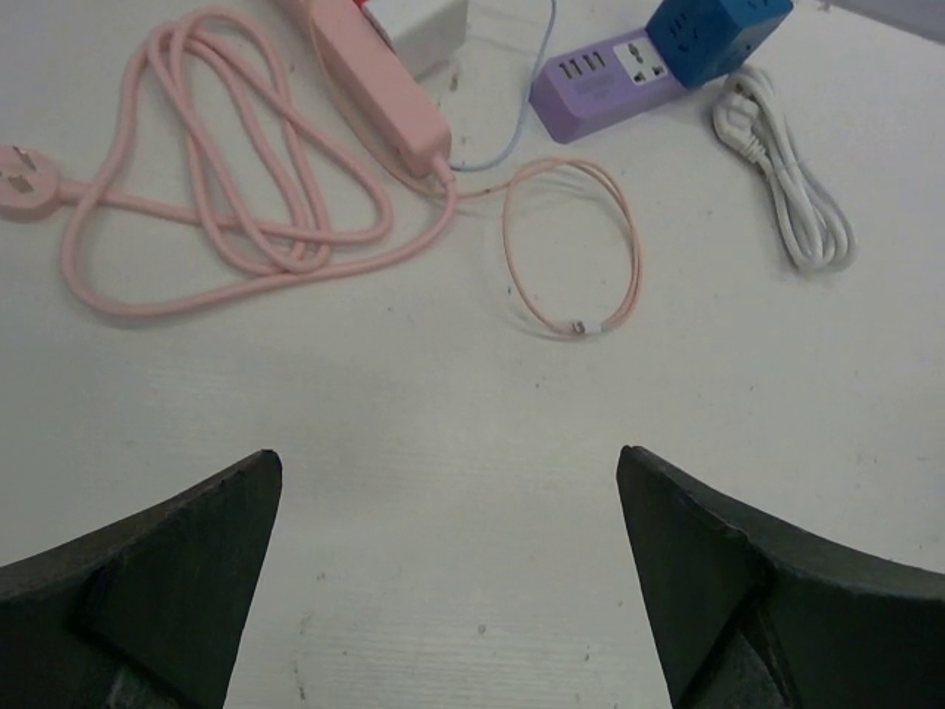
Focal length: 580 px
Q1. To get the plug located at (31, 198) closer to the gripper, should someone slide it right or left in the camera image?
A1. Right

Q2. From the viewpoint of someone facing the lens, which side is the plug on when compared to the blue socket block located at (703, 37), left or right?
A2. Right

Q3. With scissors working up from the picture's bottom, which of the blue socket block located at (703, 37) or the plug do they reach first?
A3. The plug

